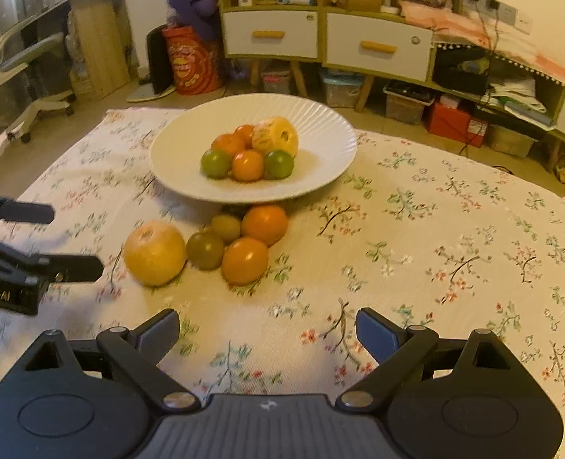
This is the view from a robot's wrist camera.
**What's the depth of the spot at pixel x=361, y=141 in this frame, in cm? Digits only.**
34.9

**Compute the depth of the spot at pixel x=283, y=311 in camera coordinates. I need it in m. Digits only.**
0.203

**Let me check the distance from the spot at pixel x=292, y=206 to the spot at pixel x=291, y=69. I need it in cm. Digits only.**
100.2

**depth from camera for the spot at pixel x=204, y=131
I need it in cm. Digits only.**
33.8

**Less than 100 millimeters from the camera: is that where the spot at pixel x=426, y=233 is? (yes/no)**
No.

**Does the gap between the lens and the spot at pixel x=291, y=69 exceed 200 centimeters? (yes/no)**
No.

